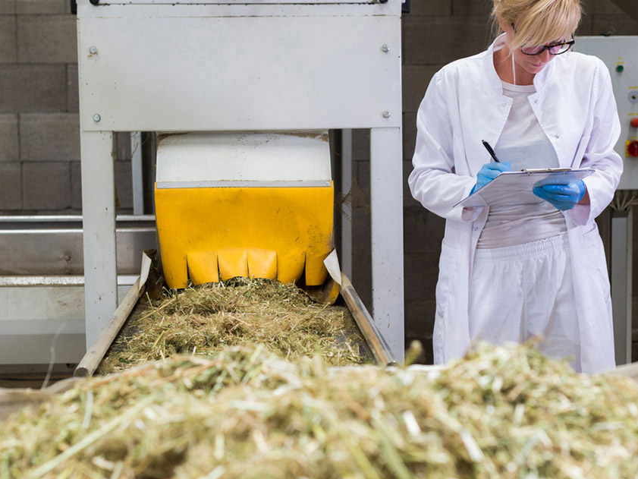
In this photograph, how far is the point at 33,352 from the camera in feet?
7.85

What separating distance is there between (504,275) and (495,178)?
0.30m

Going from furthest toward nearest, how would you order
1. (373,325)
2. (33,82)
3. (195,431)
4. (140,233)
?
(33,82) > (140,233) > (373,325) > (195,431)

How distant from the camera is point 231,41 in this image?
6.48 feet

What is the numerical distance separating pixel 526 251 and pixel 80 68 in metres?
1.24

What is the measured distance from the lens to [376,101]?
6.60 feet

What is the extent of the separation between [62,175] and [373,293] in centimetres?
251

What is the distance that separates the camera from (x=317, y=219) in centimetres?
201

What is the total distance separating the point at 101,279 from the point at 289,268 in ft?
1.69

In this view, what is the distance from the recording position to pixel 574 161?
1758 mm

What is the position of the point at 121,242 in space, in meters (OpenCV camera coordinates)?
(-0.69, 0.01, 2.57)

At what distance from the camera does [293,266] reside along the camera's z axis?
2050 millimetres

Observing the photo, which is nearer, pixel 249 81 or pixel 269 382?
pixel 269 382

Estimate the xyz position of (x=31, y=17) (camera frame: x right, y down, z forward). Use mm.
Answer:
(-1511, -1164, 3906)

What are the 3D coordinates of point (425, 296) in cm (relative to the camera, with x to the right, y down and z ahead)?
(60, 32, 407)

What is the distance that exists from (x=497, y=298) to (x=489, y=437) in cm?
119

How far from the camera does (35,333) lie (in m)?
2.38

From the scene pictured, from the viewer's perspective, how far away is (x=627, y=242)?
2.71 m

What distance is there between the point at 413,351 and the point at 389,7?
143 centimetres

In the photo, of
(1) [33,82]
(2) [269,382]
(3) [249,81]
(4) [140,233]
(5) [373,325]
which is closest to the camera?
(2) [269,382]

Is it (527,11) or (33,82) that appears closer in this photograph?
(527,11)

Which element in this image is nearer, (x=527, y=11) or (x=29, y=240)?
(x=527, y=11)

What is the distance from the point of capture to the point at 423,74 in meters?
3.95
